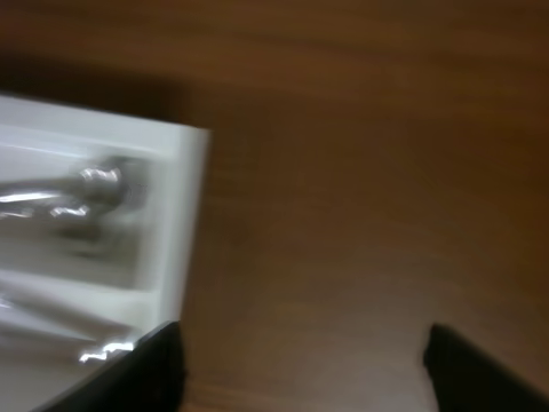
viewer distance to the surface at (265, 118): 300 millimetres
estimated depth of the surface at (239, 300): 304 millimetres
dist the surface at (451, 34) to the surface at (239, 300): 273 millimetres
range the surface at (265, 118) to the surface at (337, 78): 66 millimetres
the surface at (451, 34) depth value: 285 millimetres
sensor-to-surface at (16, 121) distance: 268 millimetres
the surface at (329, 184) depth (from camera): 296 millimetres
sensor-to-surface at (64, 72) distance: 314 millimetres
